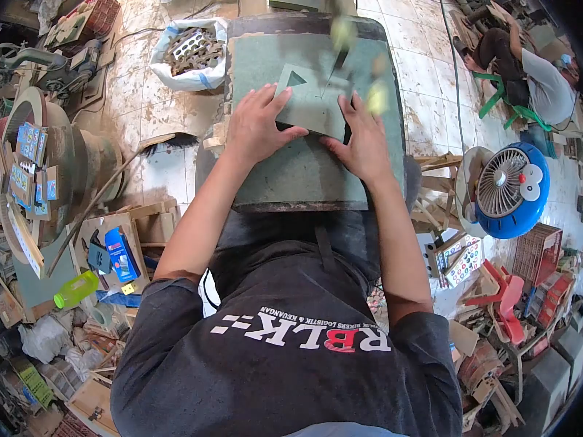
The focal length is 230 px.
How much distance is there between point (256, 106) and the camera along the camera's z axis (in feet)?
1.109

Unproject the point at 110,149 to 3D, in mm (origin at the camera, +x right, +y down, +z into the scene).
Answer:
(-1010, -399, 914)

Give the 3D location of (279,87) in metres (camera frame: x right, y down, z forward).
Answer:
(-0.019, -0.240, 0.362)

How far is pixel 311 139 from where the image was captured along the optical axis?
0.403m

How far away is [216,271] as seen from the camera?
48.7 centimetres

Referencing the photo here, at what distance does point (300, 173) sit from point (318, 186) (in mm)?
41

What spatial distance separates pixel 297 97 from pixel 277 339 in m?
0.382

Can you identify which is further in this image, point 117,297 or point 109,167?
point 109,167

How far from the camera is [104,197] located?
0.982 metres

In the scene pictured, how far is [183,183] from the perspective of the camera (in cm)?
108.0

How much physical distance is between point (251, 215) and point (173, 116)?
3.041ft

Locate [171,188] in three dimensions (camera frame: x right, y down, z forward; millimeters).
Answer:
(-638, -162, 1072)

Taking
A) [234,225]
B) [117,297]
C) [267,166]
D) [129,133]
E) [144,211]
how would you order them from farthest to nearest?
[129,133]
[144,211]
[117,297]
[234,225]
[267,166]

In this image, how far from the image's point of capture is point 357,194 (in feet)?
1.387

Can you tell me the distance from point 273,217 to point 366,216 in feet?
0.687

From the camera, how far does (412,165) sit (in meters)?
0.506

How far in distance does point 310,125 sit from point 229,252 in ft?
1.030

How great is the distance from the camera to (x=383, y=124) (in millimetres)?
386

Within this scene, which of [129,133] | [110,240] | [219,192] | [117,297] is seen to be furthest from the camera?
[129,133]

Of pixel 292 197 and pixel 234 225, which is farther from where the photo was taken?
pixel 234 225

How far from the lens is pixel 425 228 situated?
101.8 centimetres

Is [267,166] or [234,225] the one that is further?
[234,225]

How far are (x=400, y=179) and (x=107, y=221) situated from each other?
904mm
